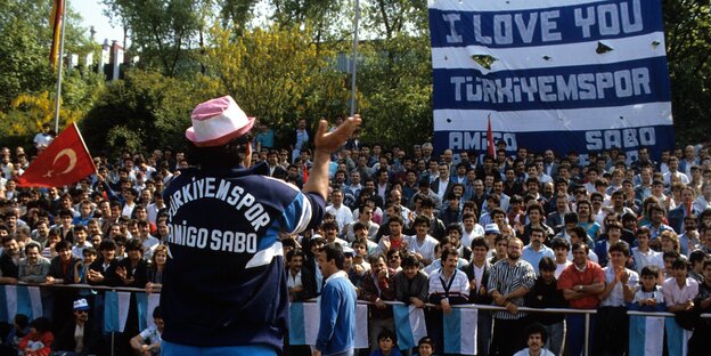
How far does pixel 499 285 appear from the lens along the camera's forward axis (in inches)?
399

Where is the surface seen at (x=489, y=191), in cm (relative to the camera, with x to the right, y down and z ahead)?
(202, 20, 1471)

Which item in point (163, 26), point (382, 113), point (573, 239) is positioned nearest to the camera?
point (573, 239)

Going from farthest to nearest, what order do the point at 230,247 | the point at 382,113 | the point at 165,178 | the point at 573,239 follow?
1. the point at 382,113
2. the point at 165,178
3. the point at 573,239
4. the point at 230,247

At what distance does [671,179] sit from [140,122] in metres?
17.6

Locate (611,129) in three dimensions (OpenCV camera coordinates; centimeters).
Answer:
(457, -87, 1747)

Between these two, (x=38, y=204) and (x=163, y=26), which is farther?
(x=163, y=26)

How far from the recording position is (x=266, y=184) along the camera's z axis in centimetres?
373

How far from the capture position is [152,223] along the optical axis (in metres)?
14.6

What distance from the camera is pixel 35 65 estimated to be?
38.5 meters

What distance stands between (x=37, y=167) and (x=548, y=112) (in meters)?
9.10

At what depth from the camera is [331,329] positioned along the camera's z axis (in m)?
7.88

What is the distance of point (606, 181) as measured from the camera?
13984 millimetres

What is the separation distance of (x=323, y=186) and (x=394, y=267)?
278 inches

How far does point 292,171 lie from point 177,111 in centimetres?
1338

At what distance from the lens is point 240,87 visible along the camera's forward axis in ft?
92.1

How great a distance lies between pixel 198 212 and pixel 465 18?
607 inches

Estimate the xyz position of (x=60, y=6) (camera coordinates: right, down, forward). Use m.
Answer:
(-7.40, -4.31, 24.53)

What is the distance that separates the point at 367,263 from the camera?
11133mm

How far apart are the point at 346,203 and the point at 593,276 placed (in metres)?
5.91

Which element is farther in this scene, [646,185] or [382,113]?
[382,113]

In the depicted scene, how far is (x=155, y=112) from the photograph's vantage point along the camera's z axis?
28.4 metres

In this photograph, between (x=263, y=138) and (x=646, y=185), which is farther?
(x=263, y=138)
